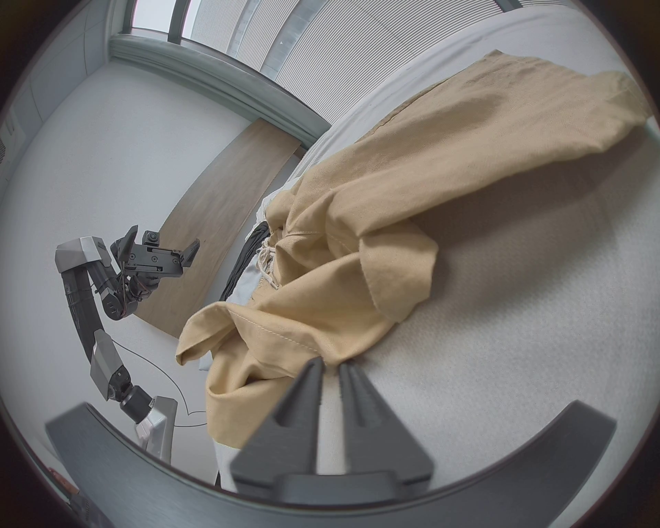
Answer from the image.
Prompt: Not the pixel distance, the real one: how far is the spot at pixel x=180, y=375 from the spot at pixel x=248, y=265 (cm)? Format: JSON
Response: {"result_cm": 94.8}

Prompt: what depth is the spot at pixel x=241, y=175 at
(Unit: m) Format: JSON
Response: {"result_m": 0.952}

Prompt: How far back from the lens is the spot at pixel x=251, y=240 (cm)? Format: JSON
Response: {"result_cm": 47.8}

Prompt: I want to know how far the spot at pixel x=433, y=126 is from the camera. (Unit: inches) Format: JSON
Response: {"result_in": 3.2}

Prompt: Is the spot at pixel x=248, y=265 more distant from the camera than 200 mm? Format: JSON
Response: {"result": true}

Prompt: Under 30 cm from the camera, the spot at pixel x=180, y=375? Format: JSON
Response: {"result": false}

